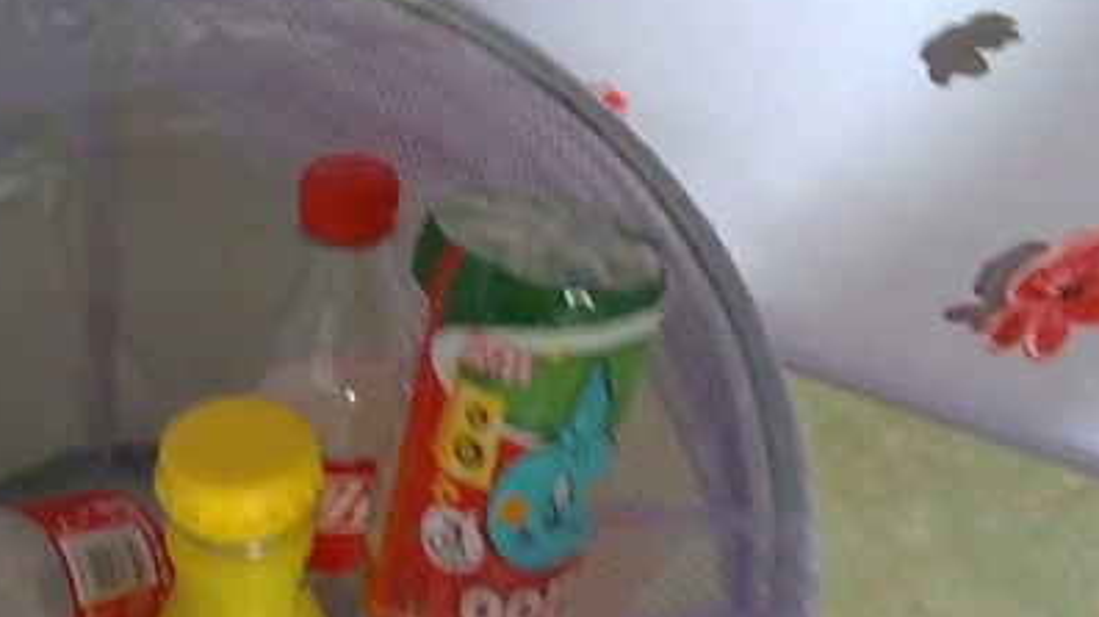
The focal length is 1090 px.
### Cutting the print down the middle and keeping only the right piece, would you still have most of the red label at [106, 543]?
No.

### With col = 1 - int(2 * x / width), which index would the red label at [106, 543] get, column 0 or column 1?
Column 1.

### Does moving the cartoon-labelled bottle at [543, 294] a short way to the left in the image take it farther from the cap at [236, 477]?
No.

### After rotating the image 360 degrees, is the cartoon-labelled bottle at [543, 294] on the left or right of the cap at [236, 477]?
Right.

